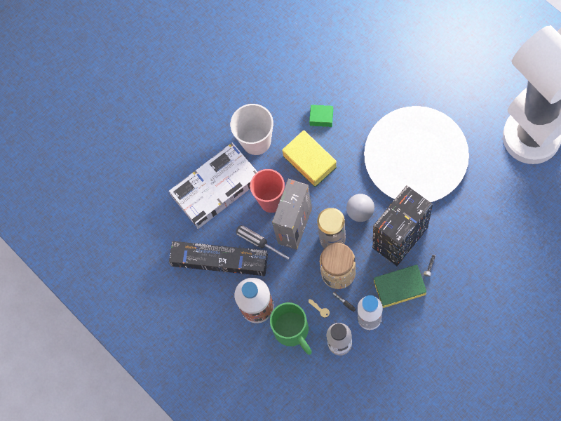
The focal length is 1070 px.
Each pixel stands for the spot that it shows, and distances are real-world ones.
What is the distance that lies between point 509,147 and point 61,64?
981mm

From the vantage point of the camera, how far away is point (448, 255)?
215.1 cm

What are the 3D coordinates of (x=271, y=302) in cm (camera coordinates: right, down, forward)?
(-1.8, 18.0, 208.5)

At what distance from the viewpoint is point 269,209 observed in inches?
85.57

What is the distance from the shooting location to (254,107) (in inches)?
85.78

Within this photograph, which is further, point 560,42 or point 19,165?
point 19,165

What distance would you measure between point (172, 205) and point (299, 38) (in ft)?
1.510

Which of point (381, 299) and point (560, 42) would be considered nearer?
point (560, 42)

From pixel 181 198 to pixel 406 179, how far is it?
465 millimetres

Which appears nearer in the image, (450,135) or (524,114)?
(524,114)

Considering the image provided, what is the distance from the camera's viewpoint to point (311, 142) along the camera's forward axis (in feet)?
7.230

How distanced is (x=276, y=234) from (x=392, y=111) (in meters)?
0.369

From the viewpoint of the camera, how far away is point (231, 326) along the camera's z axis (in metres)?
2.141

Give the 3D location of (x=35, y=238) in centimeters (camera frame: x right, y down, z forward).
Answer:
(-51.1, 5.8, 222.7)

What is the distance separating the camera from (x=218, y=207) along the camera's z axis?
2183 millimetres

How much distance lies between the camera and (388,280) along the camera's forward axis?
2.119 metres

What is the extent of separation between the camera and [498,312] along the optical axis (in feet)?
6.922
